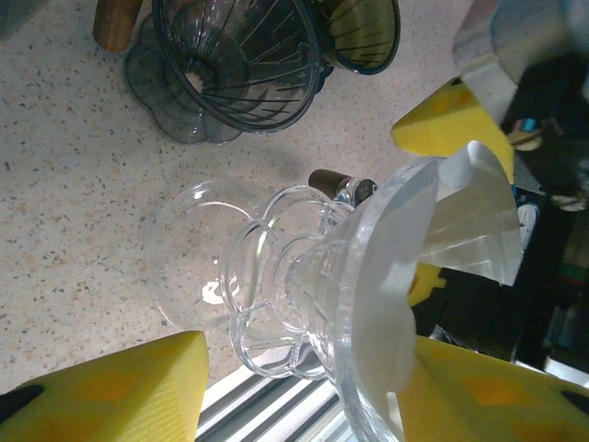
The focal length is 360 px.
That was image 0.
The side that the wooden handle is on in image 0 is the left.
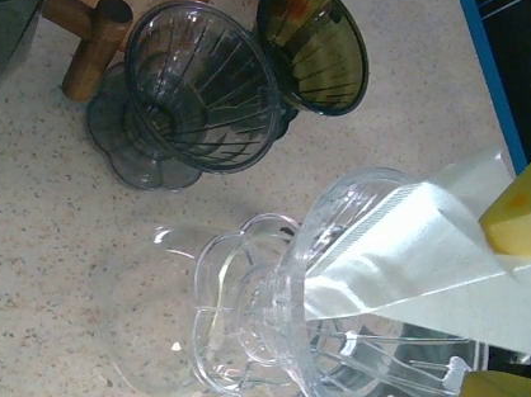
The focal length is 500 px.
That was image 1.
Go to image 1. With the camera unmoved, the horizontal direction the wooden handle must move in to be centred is right.
